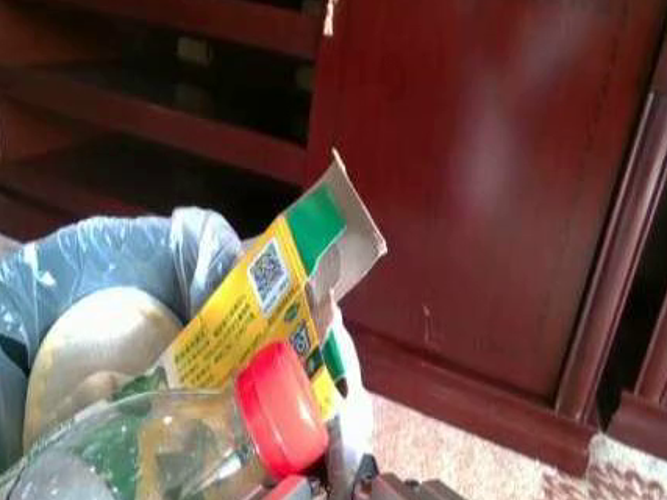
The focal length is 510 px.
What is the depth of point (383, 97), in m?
0.77
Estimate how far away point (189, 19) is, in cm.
85.0
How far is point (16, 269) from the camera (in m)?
0.25
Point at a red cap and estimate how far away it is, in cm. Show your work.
Pixel: (274, 391)
Endpoints: (245, 423), (312, 396)
Size in the image = sqrt((312 - 245)^2 + (423 - 396)^2) = 72 px
Real size ≈ 2.1 cm
Depth = focal length * real size / size in the image = 510 * 2.1 / 72 = 14.9 cm
